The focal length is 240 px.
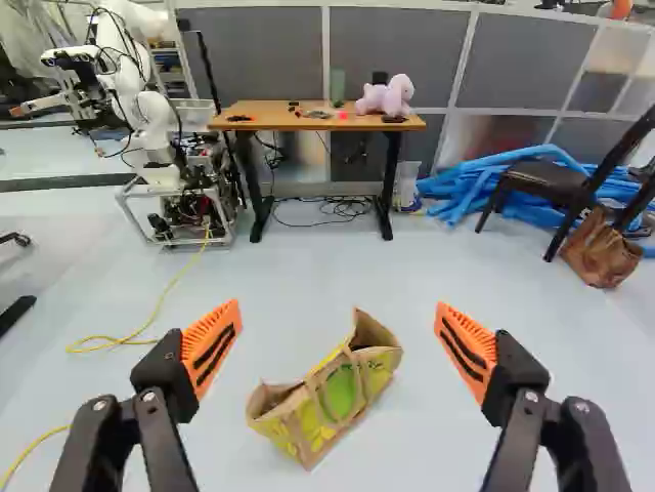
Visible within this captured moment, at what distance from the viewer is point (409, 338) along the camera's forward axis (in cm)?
111.5

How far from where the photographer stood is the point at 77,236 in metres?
1.692

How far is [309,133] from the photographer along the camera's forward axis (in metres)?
1.687

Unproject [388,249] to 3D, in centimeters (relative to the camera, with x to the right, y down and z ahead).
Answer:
(33.7, -4.9, 158.1)

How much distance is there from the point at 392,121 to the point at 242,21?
3.257 feet

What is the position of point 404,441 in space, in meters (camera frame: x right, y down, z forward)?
(0.233, 0.625, 0.827)

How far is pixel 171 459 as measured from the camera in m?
0.091

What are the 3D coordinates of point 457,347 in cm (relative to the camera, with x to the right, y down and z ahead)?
(7.7, 5.7, 15.3)

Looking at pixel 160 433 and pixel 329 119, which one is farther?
pixel 329 119

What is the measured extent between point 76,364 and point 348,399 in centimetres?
116.7

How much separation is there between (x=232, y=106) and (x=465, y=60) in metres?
1.480

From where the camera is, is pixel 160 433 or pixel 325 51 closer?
pixel 160 433

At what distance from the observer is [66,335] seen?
1.112 meters

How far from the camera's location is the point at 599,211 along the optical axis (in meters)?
1.317

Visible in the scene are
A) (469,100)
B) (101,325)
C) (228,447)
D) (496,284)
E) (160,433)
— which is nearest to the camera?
(160,433)

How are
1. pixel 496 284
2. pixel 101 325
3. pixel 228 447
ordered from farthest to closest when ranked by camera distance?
pixel 496 284 > pixel 101 325 > pixel 228 447

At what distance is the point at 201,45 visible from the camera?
1.141 m

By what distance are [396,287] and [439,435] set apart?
0.673 metres

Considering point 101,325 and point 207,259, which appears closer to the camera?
point 101,325

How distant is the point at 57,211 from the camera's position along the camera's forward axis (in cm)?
194.6

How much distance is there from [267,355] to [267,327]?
0.447 ft

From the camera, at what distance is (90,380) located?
966 millimetres

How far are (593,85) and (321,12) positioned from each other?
75.67 inches
